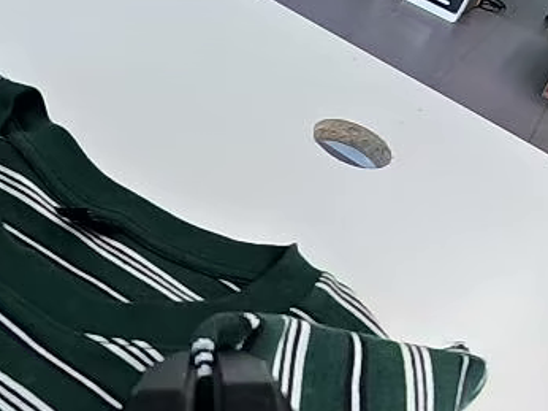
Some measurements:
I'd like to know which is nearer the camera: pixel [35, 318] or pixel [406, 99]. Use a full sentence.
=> Depth-wise, of pixel [35, 318] and pixel [406, 99], the nearer is pixel [35, 318].
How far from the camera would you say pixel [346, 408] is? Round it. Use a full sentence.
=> The camera is separated from pixel [346, 408] by 5 inches.
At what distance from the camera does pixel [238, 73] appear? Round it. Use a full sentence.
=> The range from the camera to pixel [238, 73] is 13 inches.
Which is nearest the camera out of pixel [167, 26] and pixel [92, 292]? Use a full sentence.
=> Between pixel [167, 26] and pixel [92, 292], the one that comes first in depth is pixel [92, 292].
